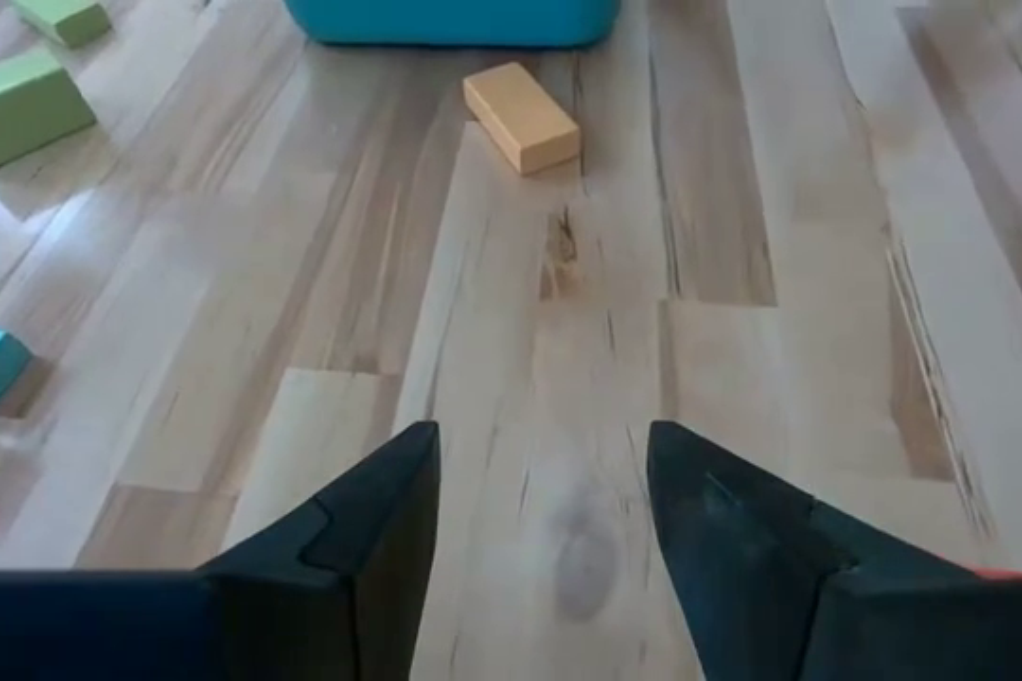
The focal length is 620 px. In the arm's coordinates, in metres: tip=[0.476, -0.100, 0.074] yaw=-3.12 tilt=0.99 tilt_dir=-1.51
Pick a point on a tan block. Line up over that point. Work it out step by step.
Tan block: at (521, 116)
Spot straight below the gripper: (546, 583)
Error right in the picture ≈ -0.002 m
Error up in the picture ≈ 0.195 m
Picture right, in the arm's axes = (cos(yaw), sin(yaw)) = (cos(-3.12), sin(-3.12)) = (-1.000, -0.022)
Picture up, in the arm's axes = (-sin(yaw), cos(yaw)) = (0.022, -1.000)
Move = error right × picture right + error up × picture up = -0.002 × (-1.000, -0.022) + 0.195 × (0.022, -1.000) = (0.006, -0.195) m
Target = tip + move = (0.476, -0.100) + (0.006, -0.195) = (0.482, -0.295) m
Distance to move = √(0.006² + (-0.195)²) = 0.195 m
Lined up to begin with (within 0.02 m)? 0.195 ≥ 0.02, so no
